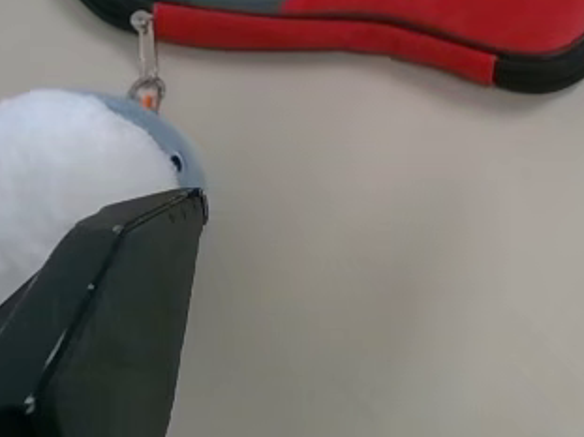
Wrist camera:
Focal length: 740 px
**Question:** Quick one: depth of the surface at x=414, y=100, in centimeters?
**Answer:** 27 centimeters

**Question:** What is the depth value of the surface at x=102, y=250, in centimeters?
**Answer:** 8 centimeters

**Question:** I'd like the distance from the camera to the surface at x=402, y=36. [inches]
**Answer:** 11 inches

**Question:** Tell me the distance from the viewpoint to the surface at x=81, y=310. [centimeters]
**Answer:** 7 centimeters

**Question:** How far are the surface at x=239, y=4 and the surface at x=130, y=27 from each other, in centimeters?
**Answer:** 4 centimeters

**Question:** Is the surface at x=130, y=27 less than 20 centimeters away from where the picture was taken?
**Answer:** no

